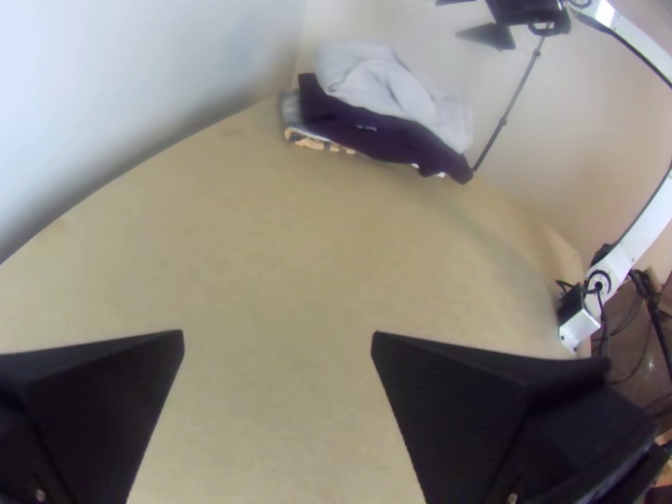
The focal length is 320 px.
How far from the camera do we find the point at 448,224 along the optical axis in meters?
0.476

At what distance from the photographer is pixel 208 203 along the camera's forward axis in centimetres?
36.1

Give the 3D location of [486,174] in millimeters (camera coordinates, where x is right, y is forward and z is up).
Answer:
(632, 1202, 315)

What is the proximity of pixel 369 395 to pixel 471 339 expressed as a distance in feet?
0.506

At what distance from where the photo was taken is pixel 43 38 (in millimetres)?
227

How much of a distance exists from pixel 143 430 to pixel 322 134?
46.3 centimetres

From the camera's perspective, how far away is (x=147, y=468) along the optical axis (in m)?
0.174

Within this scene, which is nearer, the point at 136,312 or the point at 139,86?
the point at 136,312

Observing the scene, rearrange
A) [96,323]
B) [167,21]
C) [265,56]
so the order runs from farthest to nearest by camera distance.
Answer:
[265,56] → [167,21] → [96,323]

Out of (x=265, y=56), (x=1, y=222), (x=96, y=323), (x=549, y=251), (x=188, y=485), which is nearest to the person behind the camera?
(x=188, y=485)

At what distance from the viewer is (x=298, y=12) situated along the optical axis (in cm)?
77.0

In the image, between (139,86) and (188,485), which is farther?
(139,86)

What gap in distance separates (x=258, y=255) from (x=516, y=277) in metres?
0.392

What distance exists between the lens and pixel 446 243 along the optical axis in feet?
1.460

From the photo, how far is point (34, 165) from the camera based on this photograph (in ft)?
1.083

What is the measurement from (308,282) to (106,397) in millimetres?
280

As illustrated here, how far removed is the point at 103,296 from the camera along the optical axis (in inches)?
9.71

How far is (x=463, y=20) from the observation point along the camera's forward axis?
73.7cm

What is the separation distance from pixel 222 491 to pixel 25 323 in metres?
0.244

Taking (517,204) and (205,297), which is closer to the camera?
(205,297)

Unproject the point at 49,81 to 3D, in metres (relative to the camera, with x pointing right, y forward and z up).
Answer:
(-0.405, 0.280, 0.264)

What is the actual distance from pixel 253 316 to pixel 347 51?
45.6cm

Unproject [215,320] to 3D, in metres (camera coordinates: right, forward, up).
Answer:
(-0.109, 0.274, -0.063)
